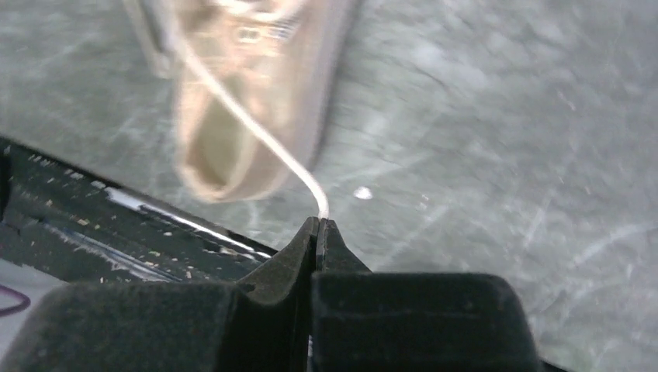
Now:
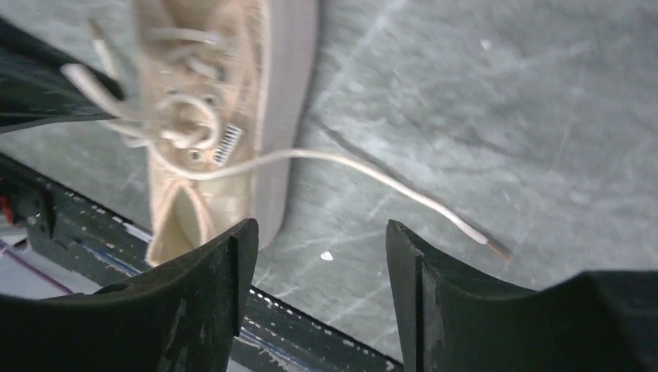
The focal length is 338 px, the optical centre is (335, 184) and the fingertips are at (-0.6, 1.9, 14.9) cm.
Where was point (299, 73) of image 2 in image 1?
out of view
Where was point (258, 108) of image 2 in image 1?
out of view
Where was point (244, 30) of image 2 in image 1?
out of view
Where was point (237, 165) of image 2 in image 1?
[291, 55]
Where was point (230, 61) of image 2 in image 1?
out of view
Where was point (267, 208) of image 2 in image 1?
[307, 124]
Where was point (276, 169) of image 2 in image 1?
[320, 80]
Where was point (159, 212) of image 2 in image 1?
[189, 116]
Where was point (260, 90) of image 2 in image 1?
out of view
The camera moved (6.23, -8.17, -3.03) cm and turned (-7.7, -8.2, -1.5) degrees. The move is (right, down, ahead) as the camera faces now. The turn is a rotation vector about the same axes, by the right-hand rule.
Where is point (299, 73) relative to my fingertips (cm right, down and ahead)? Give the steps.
Same point in image 1: out of view, so can't triangulate
Estimated depth ≈ 19.6 cm
Right of the camera = (x - centre x) × depth / focal length = (299 - 335) × 19.6 / 338 = -2.1 cm
Down from the camera = (y - centre y) × depth / focal length = (73 - 184) × 19.6 / 338 = -6.4 cm
Offset = (right, down, depth) - fingertips = (-2.1, -6.4, 19.6) - (-0.6, 1.9, 14.9) = (-1.5, -8.3, 4.7) cm
If I closed now, would that point be between the fingertips? no
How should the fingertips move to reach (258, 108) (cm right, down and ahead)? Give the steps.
Same point in image 1: out of view, so can't triangulate
Estimated depth ≈ 18.4 cm
Right of the camera = (x - centre x) × depth / focal length = (258 - 335) × 18.4 / 338 = -4.2 cm
Down from the camera = (y - centre y) × depth / focal length = (108 - 184) × 18.4 / 338 = -4.1 cm
Offset = (right, down, depth) - fingertips = (-4.2, -4.1, 18.4) - (-0.6, 1.9, 14.9) = (-3.6, -6.0, 3.5) cm
If I closed now, would that point be between the fingertips? no
